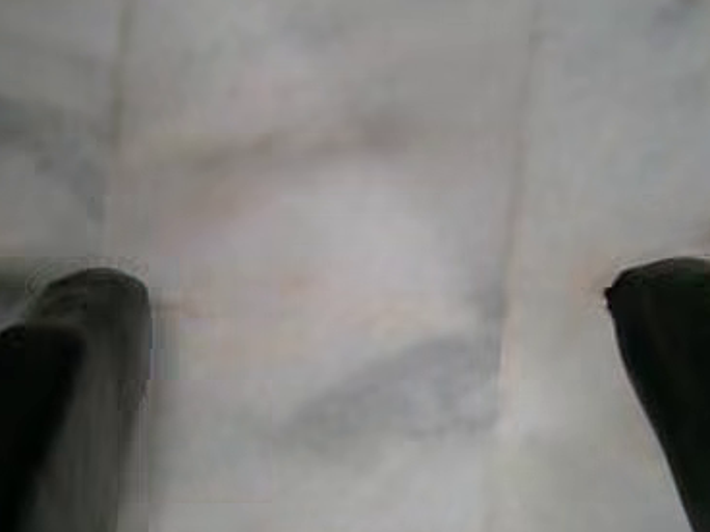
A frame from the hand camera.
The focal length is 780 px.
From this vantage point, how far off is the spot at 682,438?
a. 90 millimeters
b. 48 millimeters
a

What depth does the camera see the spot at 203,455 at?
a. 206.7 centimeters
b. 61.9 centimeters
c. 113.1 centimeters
b

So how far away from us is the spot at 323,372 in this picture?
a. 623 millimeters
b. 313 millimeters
a

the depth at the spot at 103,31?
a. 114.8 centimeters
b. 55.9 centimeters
b

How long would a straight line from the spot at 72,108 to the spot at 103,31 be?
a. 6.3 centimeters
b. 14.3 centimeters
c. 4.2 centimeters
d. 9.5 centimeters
a

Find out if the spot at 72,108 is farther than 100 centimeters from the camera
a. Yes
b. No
b

